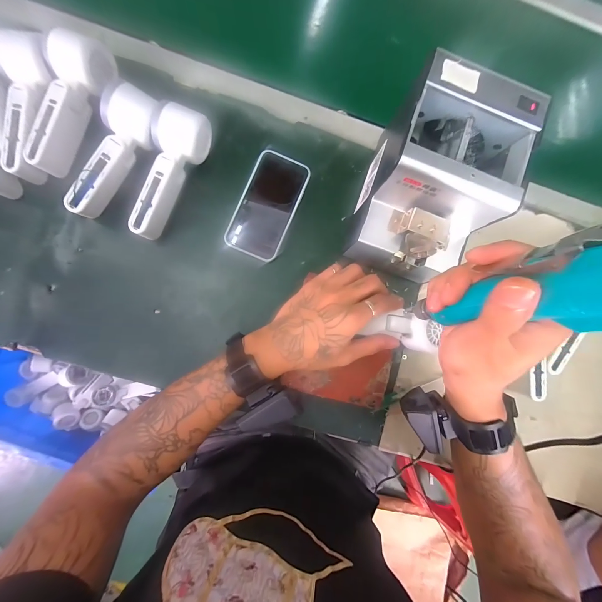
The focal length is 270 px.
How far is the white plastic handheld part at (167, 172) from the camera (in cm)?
33.7
